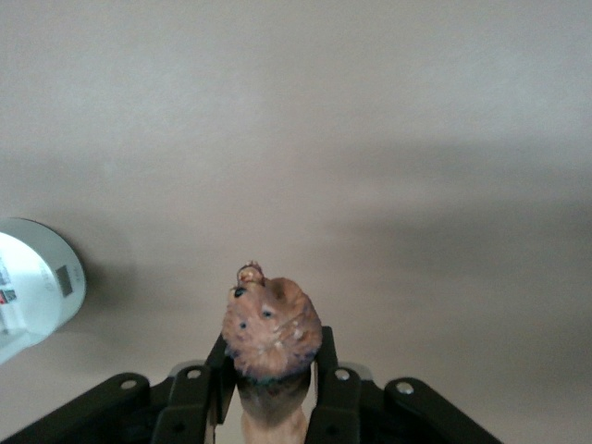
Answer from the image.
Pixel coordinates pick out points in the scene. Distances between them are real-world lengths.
How far apart, point to point, are the spot at pixel (349, 353) and the spot at pixel (194, 296)? Answer: Just about 6.5 inches.
From where this photo was taken, how far away is the spot at pixel (440, 376)? Answer: I'd say 14.5 inches.
How far is the spot at pixel (106, 196) from me, looking through this camera? Answer: Maybe 12.8 inches.
Is the spot at pixel (274, 253) in excess of 5.7 inches from the lens? Answer: yes
Please report the distance between the lens and the spot at pixel (194, 296). Answer: Somewhere near 13.8 inches.
